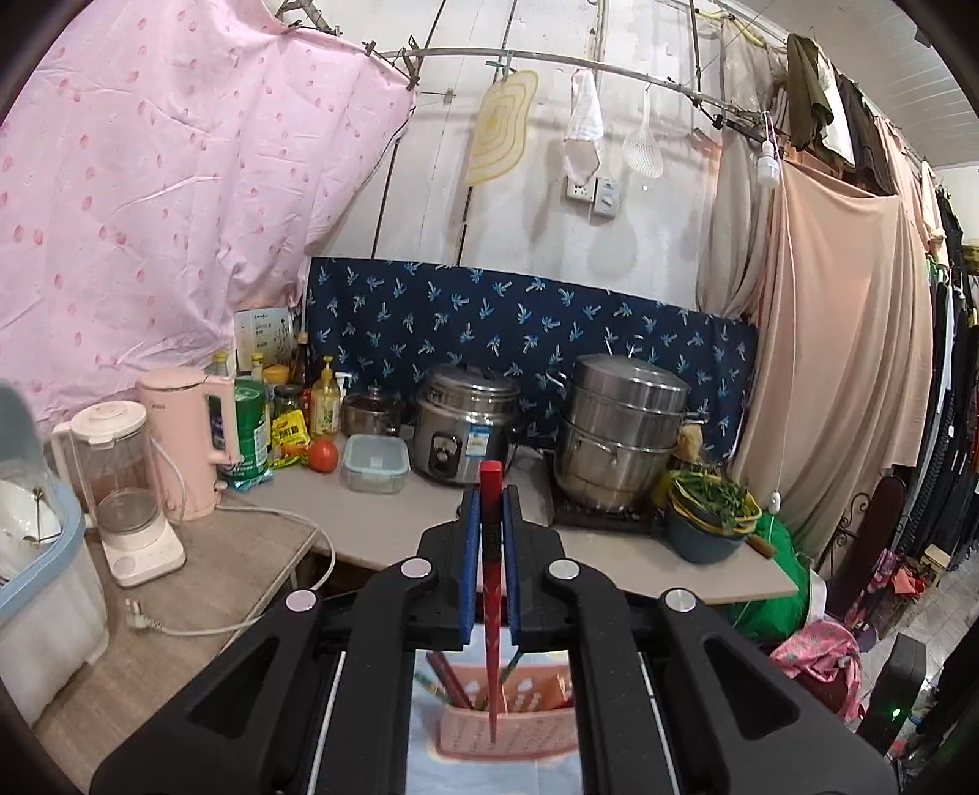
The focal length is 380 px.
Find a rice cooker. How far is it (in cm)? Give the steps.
Location: (467, 406)
Opposite edges: (416, 420), (515, 431)
Apparent size = √((515 − 416)² + (431 − 420)²) = 100 px
Real size ≈ 23.4 cm
Distance = focal length × real size ÷ apparent size = 380 × 23.4 ÷ 100 = 88.9 cm
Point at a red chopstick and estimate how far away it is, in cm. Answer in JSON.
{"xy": [491, 470], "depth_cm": 11.1}
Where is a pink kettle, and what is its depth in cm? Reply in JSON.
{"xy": [175, 395], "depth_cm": 43.3}
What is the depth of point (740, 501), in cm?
65.3
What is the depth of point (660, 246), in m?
1.096
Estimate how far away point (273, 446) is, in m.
0.834
